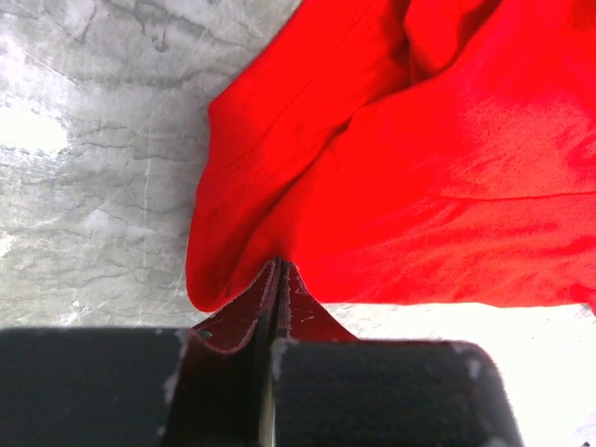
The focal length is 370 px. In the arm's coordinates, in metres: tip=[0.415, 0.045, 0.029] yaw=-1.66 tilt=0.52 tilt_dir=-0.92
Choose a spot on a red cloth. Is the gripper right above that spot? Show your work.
Red cloth: pixel (402, 149)
Where the gripper would land: (275, 257)
Offset right in the picture ≈ 0.056 m
Offset up in the picture ≈ 0.041 m
Picture right, in the arm's axes = (cos(yaw), sin(yaw)) = (cos(-1.66), sin(-1.66)) = (-0.089, -0.996)
Picture up, in the arm's axes = (-sin(yaw), cos(yaw)) = (0.996, -0.089)
Move = offset right · picture right + offset up · picture up = 0.056 · (-0.089, -0.996) + 0.041 · (0.996, -0.089) = (0.036, -0.059) m
Goal = tip + move = (0.415, 0.045) + (0.036, -0.059) = (0.451, -0.014) m
Length of the move = √(0.036² + (-0.059)²) = 0.069 m
Lined up (within 0.02 m)? 0.069 ≥ 0.02, so no
